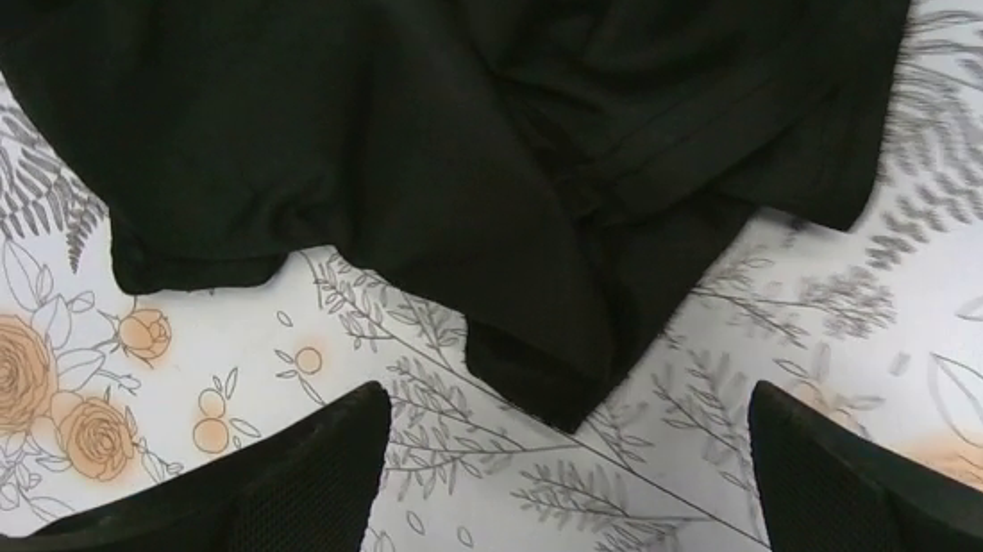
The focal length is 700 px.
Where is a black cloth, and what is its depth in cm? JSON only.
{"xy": [526, 90], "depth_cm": 16.9}
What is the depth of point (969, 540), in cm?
7.0
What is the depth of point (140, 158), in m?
0.179
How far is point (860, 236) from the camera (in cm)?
17.6
